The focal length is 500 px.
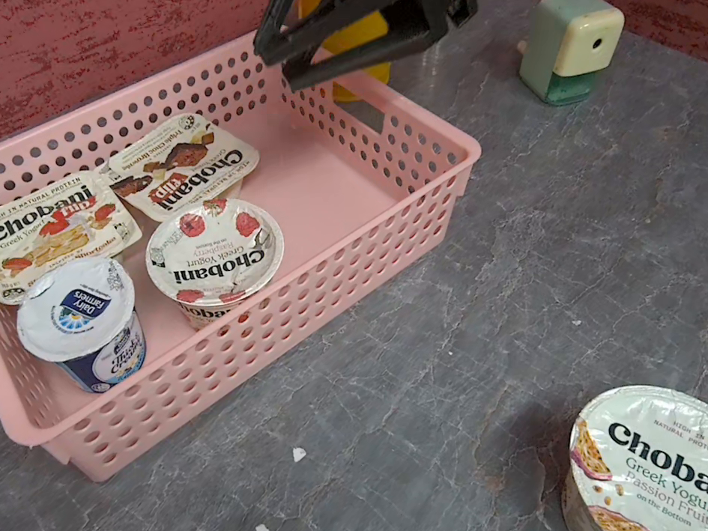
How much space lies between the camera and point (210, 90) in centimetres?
47.1

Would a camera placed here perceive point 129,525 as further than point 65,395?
No

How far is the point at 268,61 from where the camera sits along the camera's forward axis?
268mm

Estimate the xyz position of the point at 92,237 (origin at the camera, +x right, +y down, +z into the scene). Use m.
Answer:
(-0.198, -0.019, 0.359)

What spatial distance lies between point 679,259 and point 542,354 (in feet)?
0.484

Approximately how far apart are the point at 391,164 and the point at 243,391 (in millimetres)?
221

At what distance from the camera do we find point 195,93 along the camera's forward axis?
0.462m

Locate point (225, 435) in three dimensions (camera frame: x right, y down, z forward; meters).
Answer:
(-0.084, 0.104, 0.313)

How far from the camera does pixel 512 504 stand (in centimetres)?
29.9

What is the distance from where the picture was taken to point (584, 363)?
36.4 centimetres

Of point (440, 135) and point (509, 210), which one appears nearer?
point (440, 135)

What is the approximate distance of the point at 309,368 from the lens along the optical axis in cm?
35.0

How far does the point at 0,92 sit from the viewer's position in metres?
0.513

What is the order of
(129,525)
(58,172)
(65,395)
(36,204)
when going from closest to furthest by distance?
(129,525)
(65,395)
(36,204)
(58,172)

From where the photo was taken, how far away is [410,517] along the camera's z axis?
289mm

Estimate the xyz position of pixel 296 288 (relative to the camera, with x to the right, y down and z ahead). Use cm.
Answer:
(-3.8, 1.4, 31.3)

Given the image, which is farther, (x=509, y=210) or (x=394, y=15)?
(x=509, y=210)

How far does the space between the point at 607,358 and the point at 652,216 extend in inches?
6.00

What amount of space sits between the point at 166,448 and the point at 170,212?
168 mm

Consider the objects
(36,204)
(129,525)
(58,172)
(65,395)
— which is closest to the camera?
(129,525)

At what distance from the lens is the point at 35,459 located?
29.5 centimetres

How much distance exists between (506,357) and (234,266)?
0.197 m

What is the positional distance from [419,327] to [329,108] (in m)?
0.217
